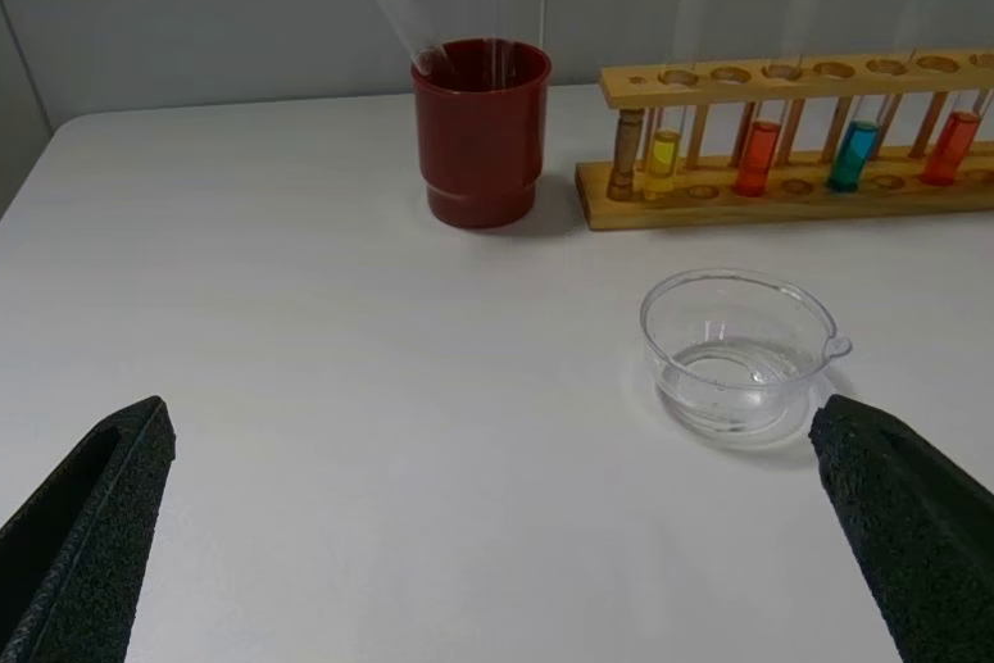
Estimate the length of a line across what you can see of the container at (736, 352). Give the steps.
True size ≈ 10.0 cm
Opposite edges: (640, 329), (837, 389)
Size in the image = √((837 - 640)² + (389 - 329)²) = 206 px
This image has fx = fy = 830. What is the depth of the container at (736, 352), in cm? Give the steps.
Depth = focal length × true size / size in the image = 830 × 10.0 / 206 = 40.3 cm
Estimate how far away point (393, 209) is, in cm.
53.2
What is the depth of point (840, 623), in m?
0.32
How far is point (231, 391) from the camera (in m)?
0.42
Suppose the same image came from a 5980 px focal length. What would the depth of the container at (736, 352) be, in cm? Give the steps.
Depth = focal length × true size / size in the image = 5980 × 10.0 / 206 = 290.3 cm
